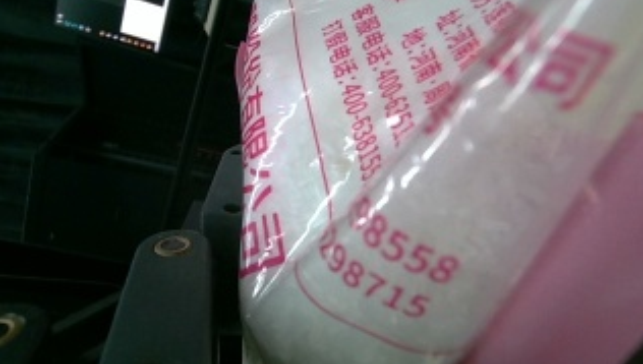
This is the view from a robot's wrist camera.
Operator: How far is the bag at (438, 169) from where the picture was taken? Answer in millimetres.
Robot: 56
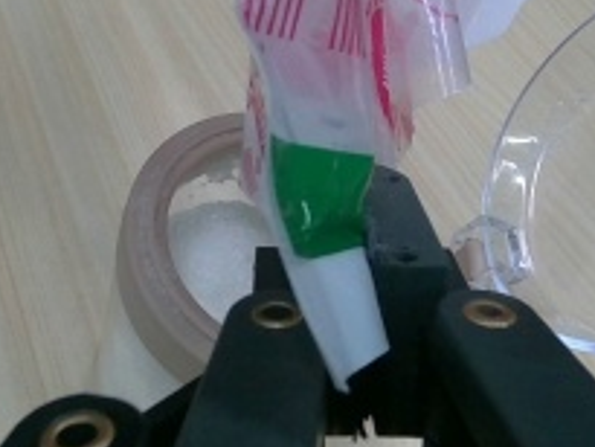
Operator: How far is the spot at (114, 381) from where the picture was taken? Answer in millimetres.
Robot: 215
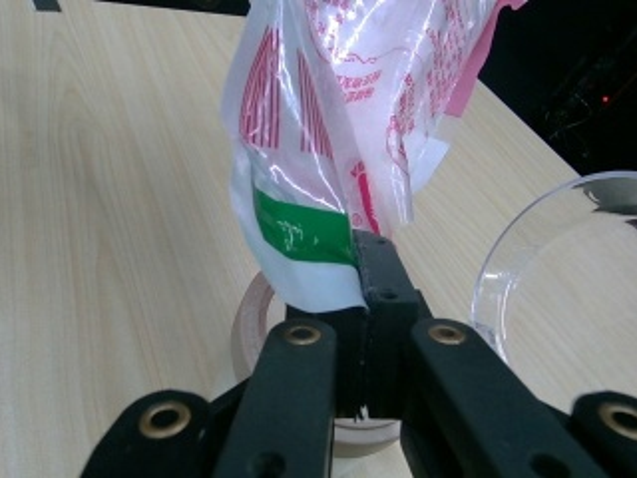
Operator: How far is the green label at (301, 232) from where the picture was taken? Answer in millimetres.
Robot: 101
